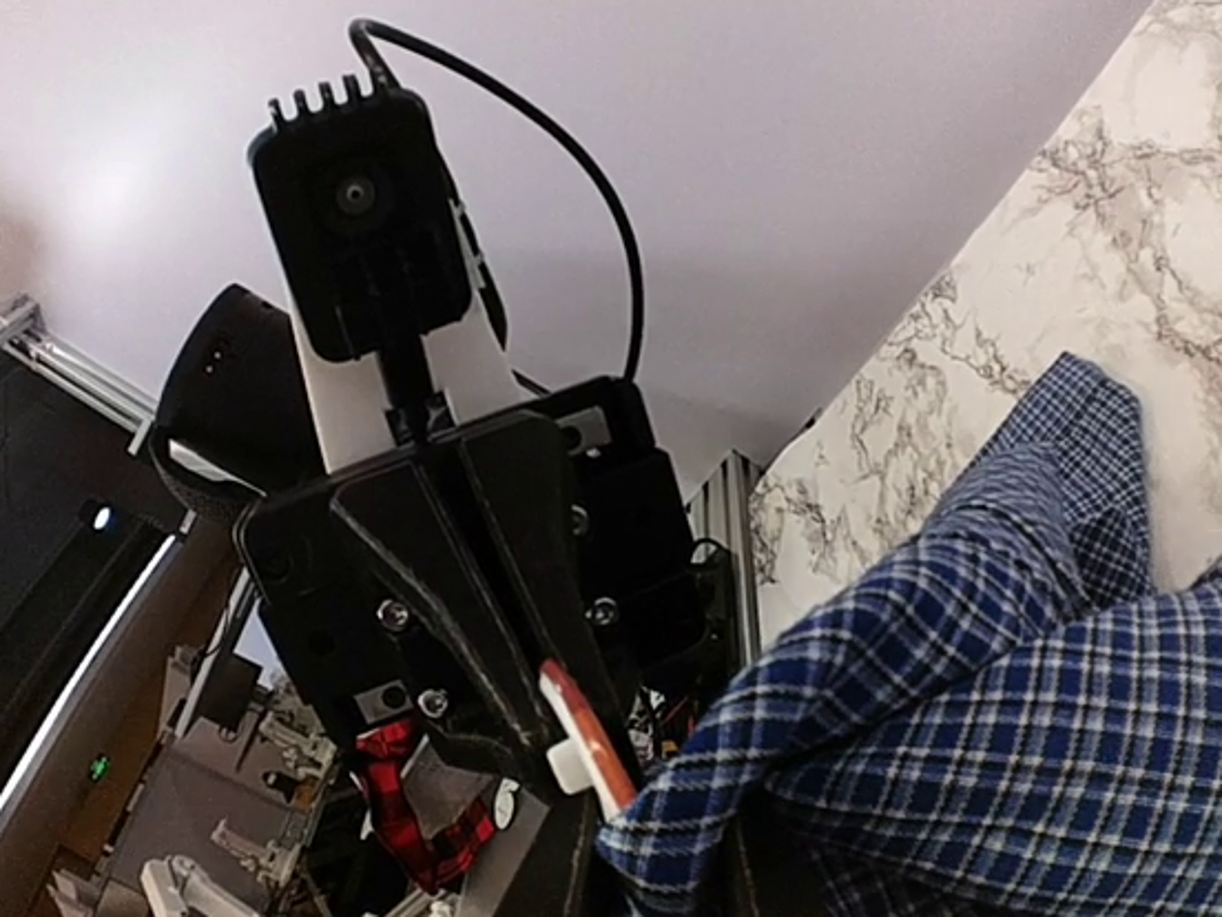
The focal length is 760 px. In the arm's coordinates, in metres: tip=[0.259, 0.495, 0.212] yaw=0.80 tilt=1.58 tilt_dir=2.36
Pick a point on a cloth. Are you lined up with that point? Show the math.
Cloth: at (1023, 754)
Spot straight below the gripper: (647, 813)
Error right in the image ≈ 0.036 m
Error up in the image ≈ -0.003 m
Image right, in the arm's axes = (cos(yaw), sin(yaw)) = (cos(0.80), sin(0.80)) = (0.697, 0.717)
Image up, in the arm's axes = (-sin(yaw), cos(yaw)) = (-0.717, 0.697)
Move = error right × image right + error up × image up = 0.036 × (0.697, 0.717) + (-0.003) × (-0.717, 0.697) = (0.027, 0.024) m
New position = tip + move = (0.259, 0.495) + (0.027, 0.024) = (0.286, 0.519) m
Distance to move = √(0.027² + 0.024²) = 0.036 m
Lined up (within 0.02 m)? 0.036 ≥ 0.02, so no
